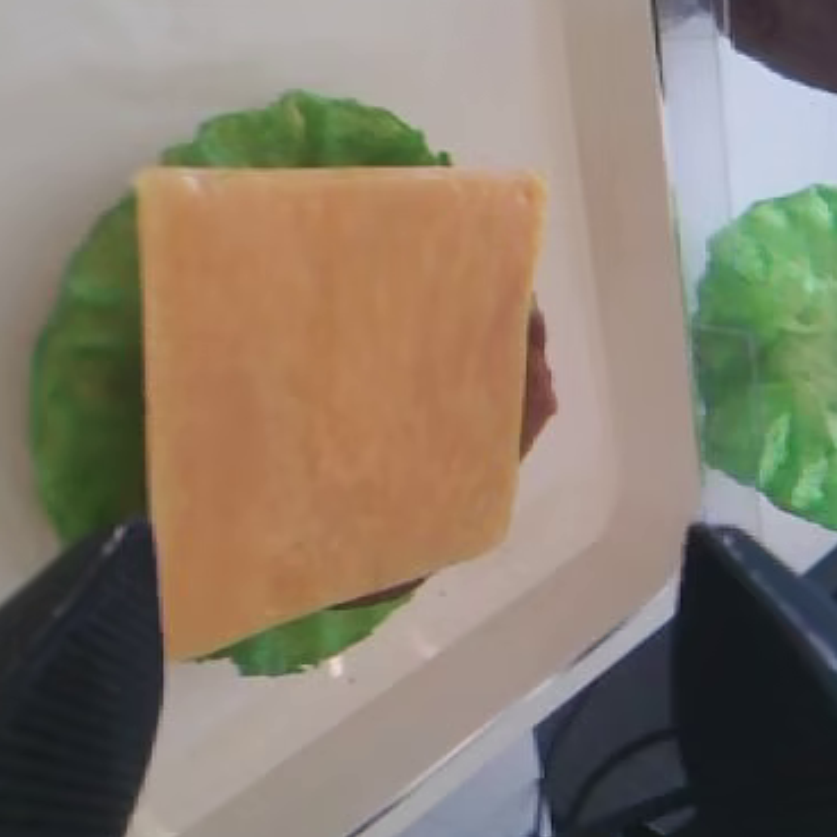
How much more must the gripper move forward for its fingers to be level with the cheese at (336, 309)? 8.5cm
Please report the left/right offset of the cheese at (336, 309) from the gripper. 1.4cm left
